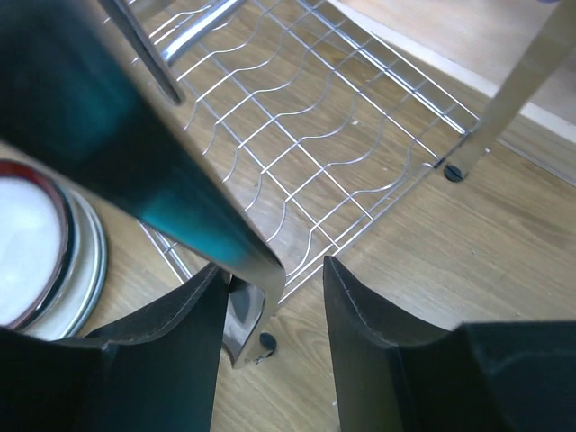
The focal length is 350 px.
How far does the camera sit from the surface at [92, 257]?
about 36.4 centimetres

The surface at [210, 321] and the surface at [61, 281]: which one is nearer to the camera?
the surface at [210, 321]

Please compute the straight-line distance between the surface at [396, 110] and the surface at [385, 256].
about 16.7 centimetres

How far back is the surface at [396, 110] relative to the surface at [519, 251], as seen by the camera?
about 6.0 centimetres

What distance is the surface at [385, 256] from the camera at?
about 35.1 centimetres

Tell me how far it is between the surface at [92, 257] and the surface at [210, 321].
about 31.1 centimetres

Has the surface at [114, 302] got more than 60 centimetres of space between it and the camera? Reply YES or NO.
NO

